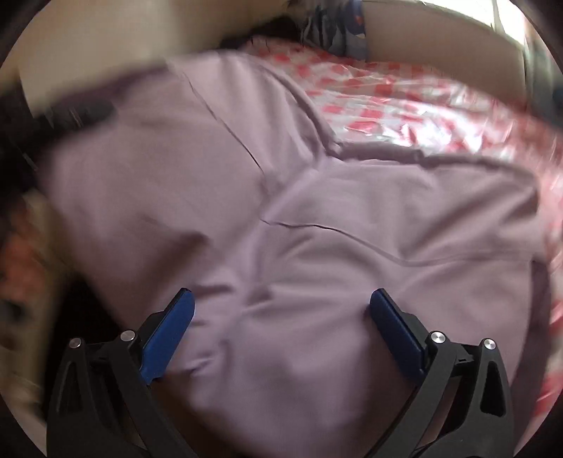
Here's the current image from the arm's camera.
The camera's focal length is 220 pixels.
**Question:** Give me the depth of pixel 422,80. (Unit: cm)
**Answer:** roughly 46.4 cm

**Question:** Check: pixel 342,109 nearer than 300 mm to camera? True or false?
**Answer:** false

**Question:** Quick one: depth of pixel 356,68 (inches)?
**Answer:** roughly 24.0 in

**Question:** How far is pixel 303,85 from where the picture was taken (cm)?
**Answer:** roughly 61.7 cm

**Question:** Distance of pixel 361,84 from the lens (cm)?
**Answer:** roughly 54.8 cm

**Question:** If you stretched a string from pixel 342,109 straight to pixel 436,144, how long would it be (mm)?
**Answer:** roughly 251 mm

